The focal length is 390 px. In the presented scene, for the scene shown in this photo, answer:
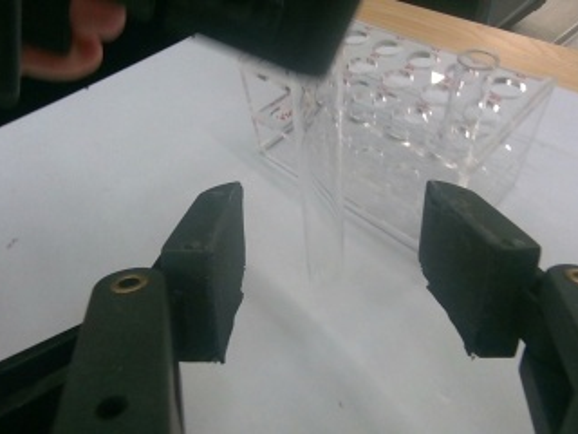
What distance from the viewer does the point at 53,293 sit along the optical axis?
0.766ft

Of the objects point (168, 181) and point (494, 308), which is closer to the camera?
point (494, 308)

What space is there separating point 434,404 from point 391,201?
0.103 meters

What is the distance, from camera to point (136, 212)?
0.269 m

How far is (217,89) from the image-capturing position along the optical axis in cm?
35.6

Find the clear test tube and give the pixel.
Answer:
(324, 203)

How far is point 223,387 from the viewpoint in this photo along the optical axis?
185 mm

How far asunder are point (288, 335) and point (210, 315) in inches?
5.03

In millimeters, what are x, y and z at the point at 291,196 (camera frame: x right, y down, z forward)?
(2, -14, 259)

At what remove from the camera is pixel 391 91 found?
200mm

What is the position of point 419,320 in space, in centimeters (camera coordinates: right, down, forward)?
(6.5, 5.2, 19.3)

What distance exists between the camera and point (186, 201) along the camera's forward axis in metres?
0.268

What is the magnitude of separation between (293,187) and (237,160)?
0.172 ft

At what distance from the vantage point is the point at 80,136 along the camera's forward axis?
13.16 inches

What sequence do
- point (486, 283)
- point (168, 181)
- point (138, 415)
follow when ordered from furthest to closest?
point (168, 181) > point (486, 283) > point (138, 415)

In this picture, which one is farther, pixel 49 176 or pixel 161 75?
pixel 161 75

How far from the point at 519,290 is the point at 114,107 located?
14.34 inches

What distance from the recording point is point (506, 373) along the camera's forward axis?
17.1cm
